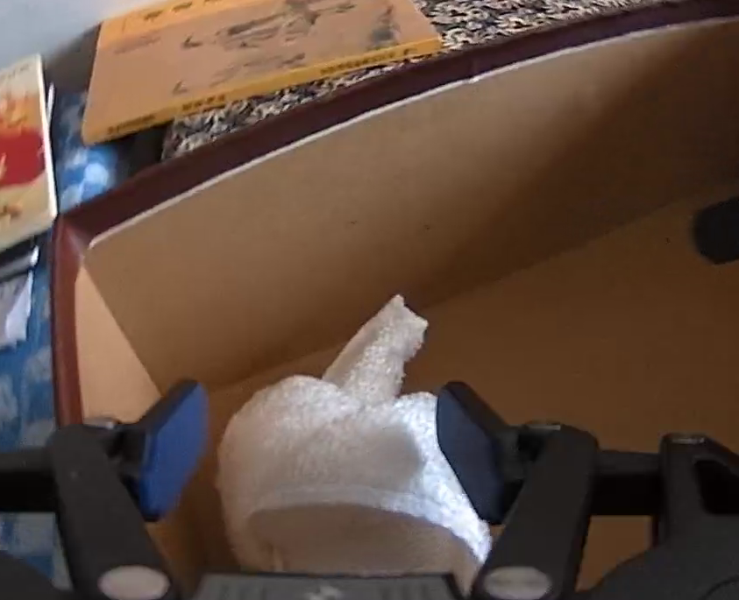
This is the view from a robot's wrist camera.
pixel 415,590 depth from viewpoint = 6.4 cm
pixel 429,315 depth estimate = 27.8 cm
pixel 266,196/pixel 31,428 closer to camera = Pixel 266,196
3D distance between pixel 429,315 and the cardboard box at pixel 484,144 = 8.0 cm
real distance pixel 687,144 to pixel 415,590 = 25.7 cm
distance from camera to the cardboard box at pixel 484,144 = 23.3 cm
measured depth of pixel 541,452 = 9.9 cm
depth of pixel 5,278 = 34.7 cm
